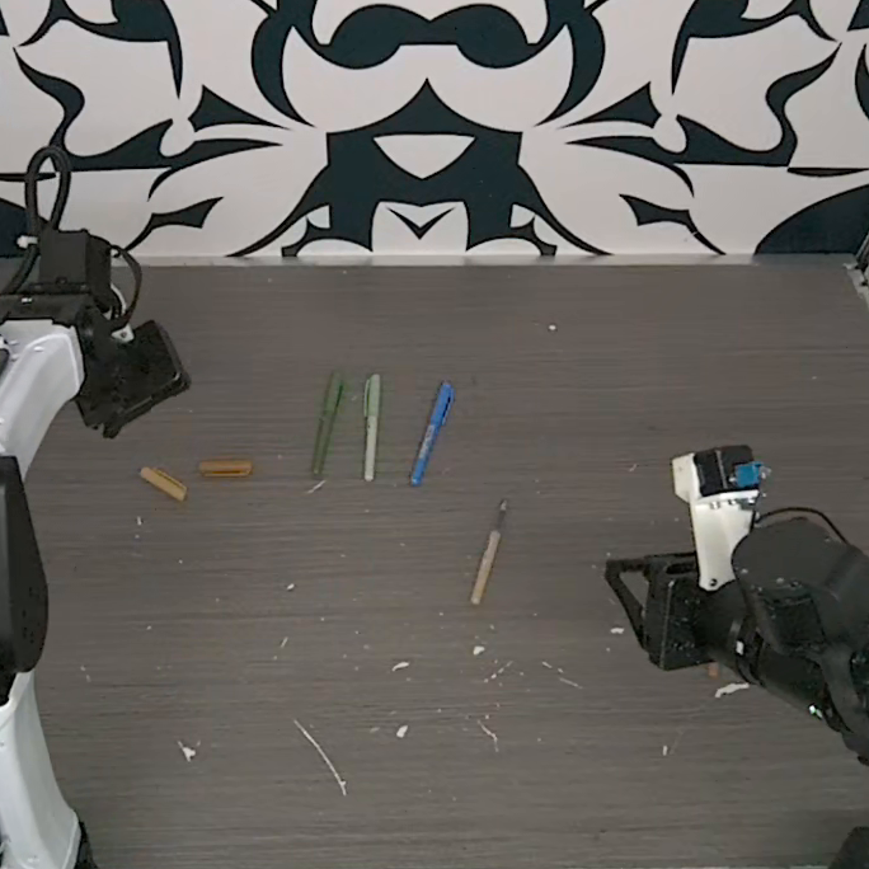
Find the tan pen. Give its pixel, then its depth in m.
(492, 544), 0.978 m
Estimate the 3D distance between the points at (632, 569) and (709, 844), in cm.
29.8
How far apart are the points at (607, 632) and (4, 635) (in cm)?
59.3
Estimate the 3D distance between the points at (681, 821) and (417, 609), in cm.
29.4
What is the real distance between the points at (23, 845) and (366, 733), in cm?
33.4
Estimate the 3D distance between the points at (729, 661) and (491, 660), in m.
0.33
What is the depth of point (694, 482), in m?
0.65
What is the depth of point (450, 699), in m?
0.89
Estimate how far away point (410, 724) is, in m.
0.87
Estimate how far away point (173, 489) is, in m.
1.03
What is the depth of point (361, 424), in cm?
107.6
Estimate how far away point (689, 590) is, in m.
0.63
